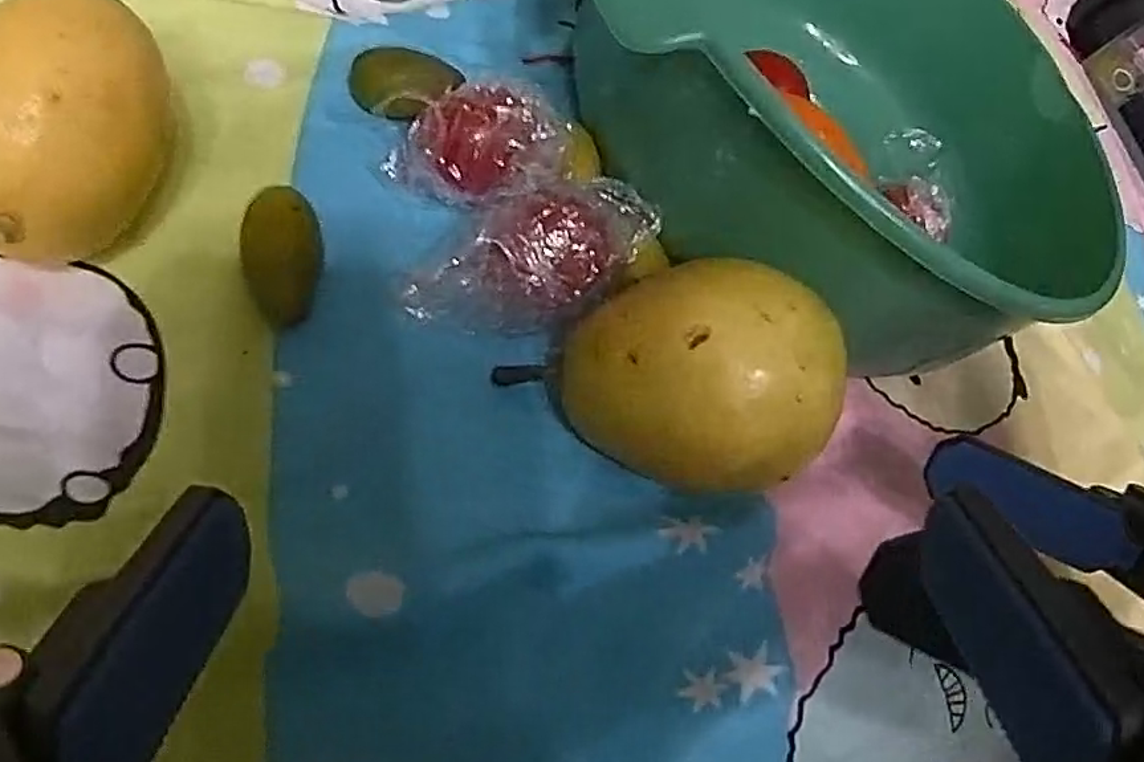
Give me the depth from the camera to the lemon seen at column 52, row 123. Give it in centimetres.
12.2cm
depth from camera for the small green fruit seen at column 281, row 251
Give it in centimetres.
16.4cm
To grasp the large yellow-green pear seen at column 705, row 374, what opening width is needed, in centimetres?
6.1cm
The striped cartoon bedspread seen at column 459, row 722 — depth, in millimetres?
135mm
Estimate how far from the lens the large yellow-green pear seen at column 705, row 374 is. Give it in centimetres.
16.1cm
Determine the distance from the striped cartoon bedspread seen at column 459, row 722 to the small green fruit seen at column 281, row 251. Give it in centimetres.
10.3cm
